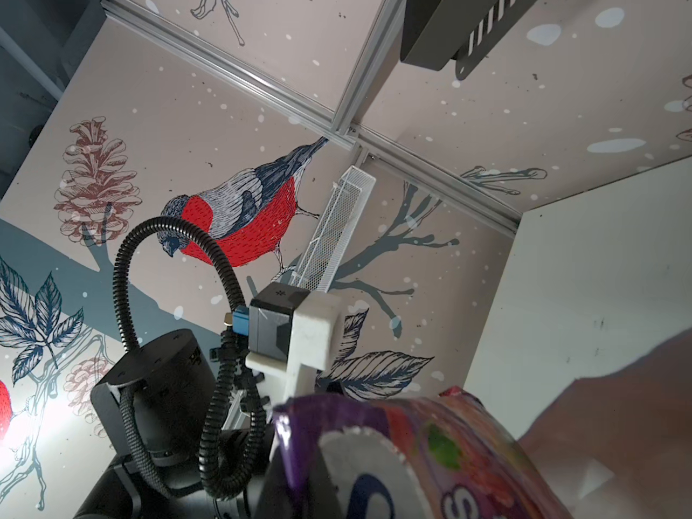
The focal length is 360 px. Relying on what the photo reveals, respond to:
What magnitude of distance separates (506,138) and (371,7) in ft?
0.985

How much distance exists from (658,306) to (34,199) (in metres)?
0.983

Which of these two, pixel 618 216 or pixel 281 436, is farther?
pixel 618 216

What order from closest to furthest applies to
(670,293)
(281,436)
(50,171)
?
(281,436) < (670,293) < (50,171)

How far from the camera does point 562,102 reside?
54.0 cm

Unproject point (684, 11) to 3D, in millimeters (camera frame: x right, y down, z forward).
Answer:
(322, -226, 395)

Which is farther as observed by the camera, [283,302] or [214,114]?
[214,114]

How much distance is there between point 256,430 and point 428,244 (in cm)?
65.1

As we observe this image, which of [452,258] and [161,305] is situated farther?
[452,258]

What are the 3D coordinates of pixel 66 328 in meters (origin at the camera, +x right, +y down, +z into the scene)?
(-0.531, 0.123, 0.624)

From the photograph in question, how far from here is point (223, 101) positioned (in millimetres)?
731

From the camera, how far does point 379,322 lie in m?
0.770

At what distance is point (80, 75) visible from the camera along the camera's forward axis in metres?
0.665

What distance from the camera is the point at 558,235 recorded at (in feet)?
2.195

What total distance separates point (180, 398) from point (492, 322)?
0.641 meters

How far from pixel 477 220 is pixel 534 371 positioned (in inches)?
13.76

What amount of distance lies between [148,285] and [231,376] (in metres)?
0.569

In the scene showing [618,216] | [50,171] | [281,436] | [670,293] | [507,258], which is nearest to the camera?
[281,436]

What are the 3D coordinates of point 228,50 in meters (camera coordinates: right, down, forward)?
(-0.239, -0.396, 0.701)

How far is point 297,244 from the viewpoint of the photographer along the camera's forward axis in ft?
2.445

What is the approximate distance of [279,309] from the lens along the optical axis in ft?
0.595

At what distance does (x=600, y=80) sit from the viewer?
19.32 inches

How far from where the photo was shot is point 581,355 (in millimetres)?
526
